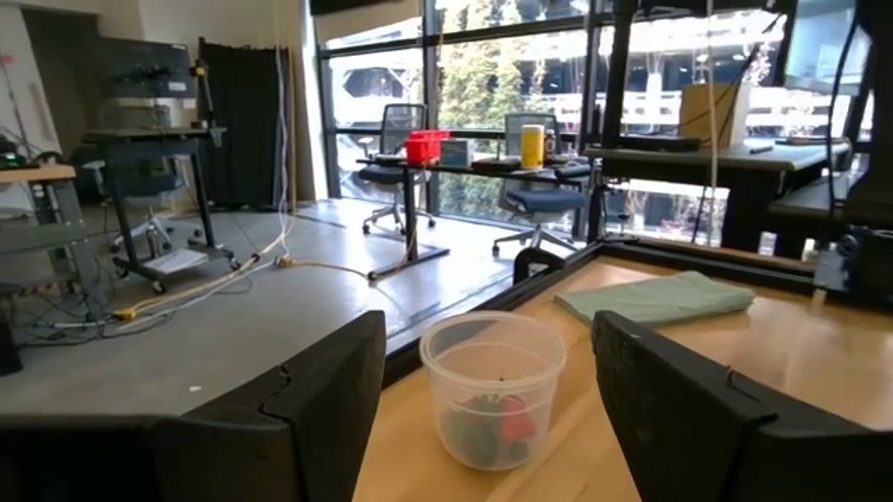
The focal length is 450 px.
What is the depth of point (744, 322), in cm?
54.9
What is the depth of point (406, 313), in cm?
247.1
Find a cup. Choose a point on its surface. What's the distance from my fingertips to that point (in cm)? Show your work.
Where the fingertips would meet: pixel (492, 334), depth ≈ 11.0 cm
Cup: pixel (491, 388), depth ≈ 28.7 cm
Ahead = object depth − fingertip depth = 28.7 − 11.0 = 17.7 cm
Right of the fingertips ≈ 1.6 cm
Down from the fingertips ≈ 6.5 cm
Straight-line distance = √(ahead² + right² + down²) = √(17.7² + 1.6² + 6.5²) = 18.9 cm
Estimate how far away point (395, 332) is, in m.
2.264
